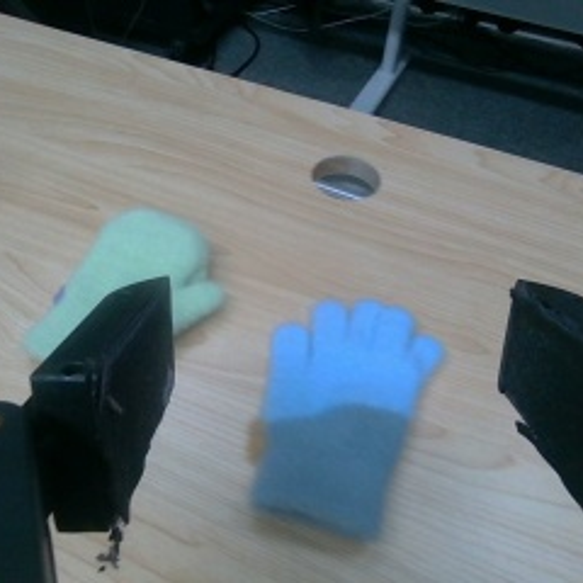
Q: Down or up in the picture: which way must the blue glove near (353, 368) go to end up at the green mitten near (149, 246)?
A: Up.
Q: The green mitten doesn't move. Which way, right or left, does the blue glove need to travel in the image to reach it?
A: Left.
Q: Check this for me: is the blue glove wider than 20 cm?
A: Nope.
